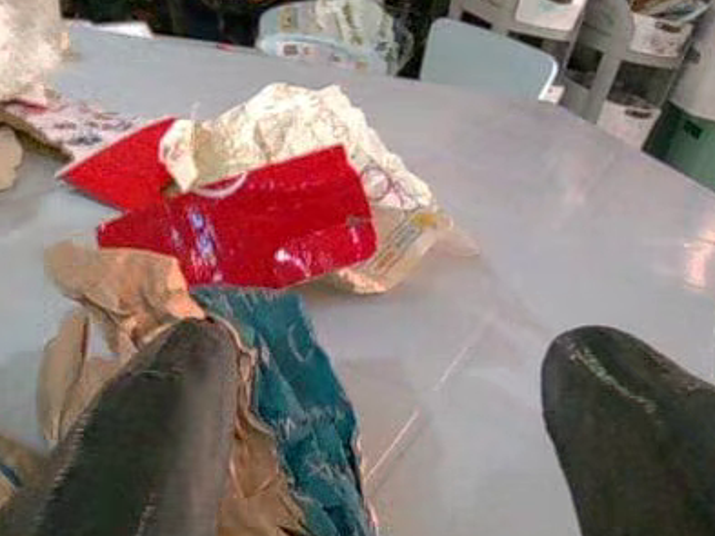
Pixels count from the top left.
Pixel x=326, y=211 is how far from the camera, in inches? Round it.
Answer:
12 in
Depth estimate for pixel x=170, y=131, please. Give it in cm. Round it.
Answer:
40 cm
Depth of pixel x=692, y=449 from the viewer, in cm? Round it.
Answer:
7 cm
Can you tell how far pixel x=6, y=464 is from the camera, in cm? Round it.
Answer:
17 cm
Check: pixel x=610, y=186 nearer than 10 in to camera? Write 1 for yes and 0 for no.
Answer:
0
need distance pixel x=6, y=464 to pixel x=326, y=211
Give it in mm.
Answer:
167 mm
